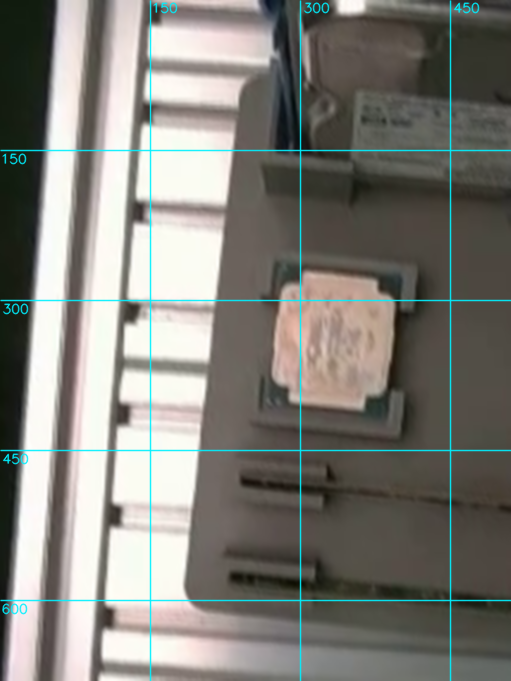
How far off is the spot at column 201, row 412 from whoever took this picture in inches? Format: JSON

{"result_in": 14.6}

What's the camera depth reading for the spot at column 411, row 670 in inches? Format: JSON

{"result_in": 13.8}

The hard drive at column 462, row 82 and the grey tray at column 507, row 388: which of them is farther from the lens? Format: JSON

{"result": "grey tray"}

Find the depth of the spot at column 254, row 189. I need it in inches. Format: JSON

{"result_in": 14.6}

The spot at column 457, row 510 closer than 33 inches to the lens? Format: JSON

{"result": true}

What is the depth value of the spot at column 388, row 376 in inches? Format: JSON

{"result_in": 13.6}

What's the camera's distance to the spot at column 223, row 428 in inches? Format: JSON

{"result_in": 14.2}

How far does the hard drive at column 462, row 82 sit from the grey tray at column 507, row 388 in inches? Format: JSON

{"result_in": 5.4}

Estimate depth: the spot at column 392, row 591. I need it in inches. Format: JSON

{"result_in": 13.6}

